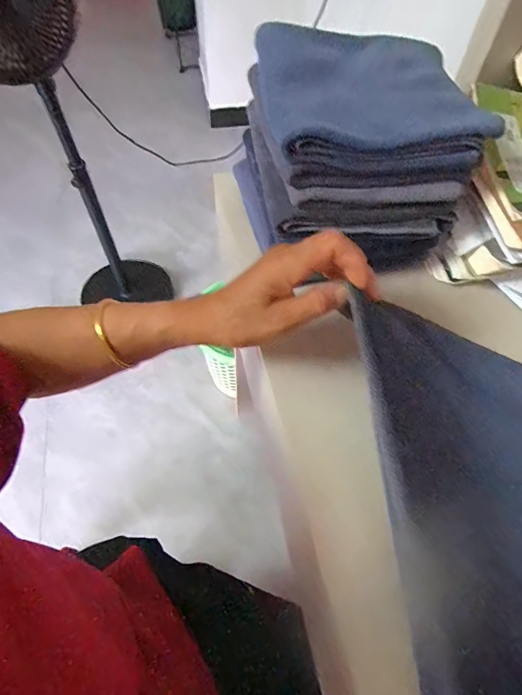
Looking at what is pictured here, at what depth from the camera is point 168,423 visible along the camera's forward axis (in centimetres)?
117.9

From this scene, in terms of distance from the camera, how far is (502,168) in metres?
0.386

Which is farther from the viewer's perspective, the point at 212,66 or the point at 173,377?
the point at 212,66

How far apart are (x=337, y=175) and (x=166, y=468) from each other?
3.196ft

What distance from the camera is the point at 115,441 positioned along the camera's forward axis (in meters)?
1.156

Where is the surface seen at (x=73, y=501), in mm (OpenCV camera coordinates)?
(-488, 400, 1040)

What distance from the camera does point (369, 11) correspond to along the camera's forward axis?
3.978 ft

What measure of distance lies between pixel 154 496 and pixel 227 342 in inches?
35.76

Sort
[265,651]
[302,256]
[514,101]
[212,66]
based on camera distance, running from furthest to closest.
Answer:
[212,66] → [265,651] → [514,101] → [302,256]

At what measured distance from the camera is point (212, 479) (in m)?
1.073

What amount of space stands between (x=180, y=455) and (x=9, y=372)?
0.867m

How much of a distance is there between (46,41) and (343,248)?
2.160 feet

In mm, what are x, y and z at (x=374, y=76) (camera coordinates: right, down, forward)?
(107, -254, 375)

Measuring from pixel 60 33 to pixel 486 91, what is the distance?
0.628 meters

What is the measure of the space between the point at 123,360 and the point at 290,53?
0.303 meters

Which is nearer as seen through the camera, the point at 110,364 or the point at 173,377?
the point at 110,364

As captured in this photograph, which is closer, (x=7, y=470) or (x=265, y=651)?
(x=7, y=470)

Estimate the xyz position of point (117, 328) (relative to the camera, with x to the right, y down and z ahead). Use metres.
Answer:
(-0.114, -0.015, 0.319)

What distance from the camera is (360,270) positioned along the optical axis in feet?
0.914

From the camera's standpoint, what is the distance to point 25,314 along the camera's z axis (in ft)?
1.089

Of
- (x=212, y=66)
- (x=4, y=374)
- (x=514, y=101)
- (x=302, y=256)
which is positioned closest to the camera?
(x=302, y=256)

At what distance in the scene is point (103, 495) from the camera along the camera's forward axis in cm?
106.2

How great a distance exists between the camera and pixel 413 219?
36.8 cm
